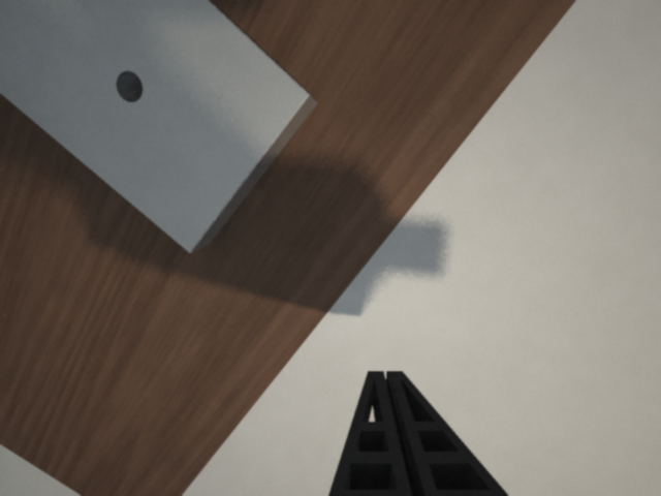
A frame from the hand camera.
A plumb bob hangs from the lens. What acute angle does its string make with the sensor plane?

73 degrees

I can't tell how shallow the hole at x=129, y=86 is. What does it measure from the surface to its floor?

1.0 cm

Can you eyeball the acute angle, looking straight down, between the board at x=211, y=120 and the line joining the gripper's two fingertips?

41 degrees

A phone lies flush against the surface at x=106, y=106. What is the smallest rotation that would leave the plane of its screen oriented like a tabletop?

0 degrees

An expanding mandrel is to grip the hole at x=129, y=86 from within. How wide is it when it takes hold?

1.0 cm

